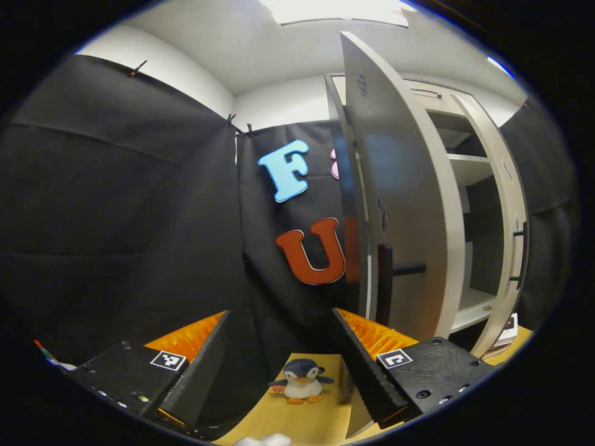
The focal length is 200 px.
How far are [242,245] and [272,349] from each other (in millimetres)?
692

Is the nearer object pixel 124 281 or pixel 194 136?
pixel 124 281

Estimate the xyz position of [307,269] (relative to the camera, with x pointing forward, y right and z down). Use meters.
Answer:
(0.905, 0.048, 0.245)

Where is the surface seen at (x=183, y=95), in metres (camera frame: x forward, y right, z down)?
(0.528, -0.429, -0.570)

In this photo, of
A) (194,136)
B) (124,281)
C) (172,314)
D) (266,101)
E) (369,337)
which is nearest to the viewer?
(369,337)

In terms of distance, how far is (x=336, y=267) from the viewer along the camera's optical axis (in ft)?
2.868

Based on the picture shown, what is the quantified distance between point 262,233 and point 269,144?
0.536 meters

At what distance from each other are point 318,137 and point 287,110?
1.767 feet

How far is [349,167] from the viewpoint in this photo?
1.190ft

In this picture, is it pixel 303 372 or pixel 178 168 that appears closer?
pixel 303 372

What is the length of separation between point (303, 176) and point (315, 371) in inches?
36.09

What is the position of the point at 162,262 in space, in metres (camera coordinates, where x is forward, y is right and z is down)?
(0.517, -0.425, 0.140)

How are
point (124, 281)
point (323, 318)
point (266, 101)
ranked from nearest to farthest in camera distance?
point (124, 281)
point (323, 318)
point (266, 101)

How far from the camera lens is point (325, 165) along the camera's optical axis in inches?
36.59

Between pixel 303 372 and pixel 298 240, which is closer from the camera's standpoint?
pixel 303 372

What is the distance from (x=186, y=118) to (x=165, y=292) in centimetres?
71.9

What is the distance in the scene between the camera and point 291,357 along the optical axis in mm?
814

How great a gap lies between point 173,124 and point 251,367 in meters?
1.305

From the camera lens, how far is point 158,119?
1.501 ft

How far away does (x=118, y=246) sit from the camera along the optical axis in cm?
37.6

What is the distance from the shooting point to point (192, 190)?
2.147 feet

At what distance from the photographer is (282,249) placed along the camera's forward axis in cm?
93.9

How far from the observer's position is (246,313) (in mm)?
862
